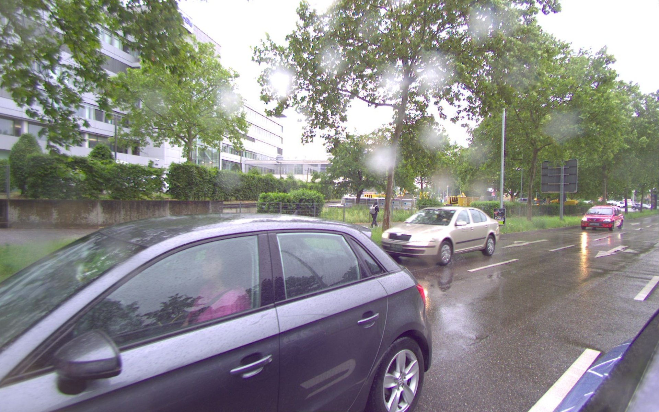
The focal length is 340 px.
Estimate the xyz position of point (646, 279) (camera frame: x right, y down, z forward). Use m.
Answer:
(6.55, 1.51, 6.94)

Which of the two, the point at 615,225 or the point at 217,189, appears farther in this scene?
the point at 615,225

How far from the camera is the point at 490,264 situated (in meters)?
8.44

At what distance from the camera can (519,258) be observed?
31.2 feet

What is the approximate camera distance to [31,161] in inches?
529

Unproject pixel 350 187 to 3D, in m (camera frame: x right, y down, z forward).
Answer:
(2.46, -1.36, 33.17)

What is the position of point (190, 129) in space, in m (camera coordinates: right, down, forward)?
(-12.18, -6.33, 30.91)

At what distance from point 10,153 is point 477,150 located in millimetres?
27102

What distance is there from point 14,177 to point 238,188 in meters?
11.2

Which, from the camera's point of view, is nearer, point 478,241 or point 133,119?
point 478,241

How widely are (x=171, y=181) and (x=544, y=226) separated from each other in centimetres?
2127

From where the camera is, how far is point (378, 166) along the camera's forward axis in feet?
107

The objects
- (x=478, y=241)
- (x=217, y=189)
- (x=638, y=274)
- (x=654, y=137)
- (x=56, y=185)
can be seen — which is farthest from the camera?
(x=654, y=137)

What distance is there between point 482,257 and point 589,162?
36911 mm

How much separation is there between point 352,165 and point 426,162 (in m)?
17.5

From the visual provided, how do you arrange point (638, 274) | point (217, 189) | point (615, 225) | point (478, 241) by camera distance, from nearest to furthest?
point (638, 274) < point (478, 241) < point (217, 189) < point (615, 225)

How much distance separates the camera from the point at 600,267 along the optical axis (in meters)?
8.25

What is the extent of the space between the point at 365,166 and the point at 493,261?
84.1 feet

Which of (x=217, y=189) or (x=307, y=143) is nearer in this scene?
(x=307, y=143)

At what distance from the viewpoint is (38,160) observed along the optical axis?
1359cm

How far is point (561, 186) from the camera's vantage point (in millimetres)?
28817

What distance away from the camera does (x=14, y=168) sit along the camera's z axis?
14.1m

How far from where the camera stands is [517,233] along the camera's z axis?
17.2 meters
